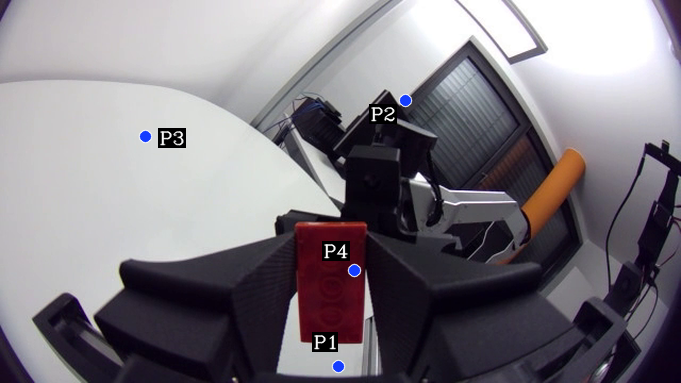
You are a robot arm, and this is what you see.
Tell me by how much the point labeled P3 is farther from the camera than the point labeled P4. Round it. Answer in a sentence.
Taking the point labeled P4 as the reference, the point labeled P3 is farther away by 30 cm.
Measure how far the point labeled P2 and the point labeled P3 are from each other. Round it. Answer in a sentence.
A string stretched from the point labeled P2 to the point labeled P3 would measure 210 cm.
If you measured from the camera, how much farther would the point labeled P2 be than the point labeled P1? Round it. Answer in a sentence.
Depth-wise, the point labeled P2 exceeds the point labeled P1 by 174 cm.
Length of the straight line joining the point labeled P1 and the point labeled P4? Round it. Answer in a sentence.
The Euclidean distance from the point labeled P1 to the point labeled P4 measures 40 cm.
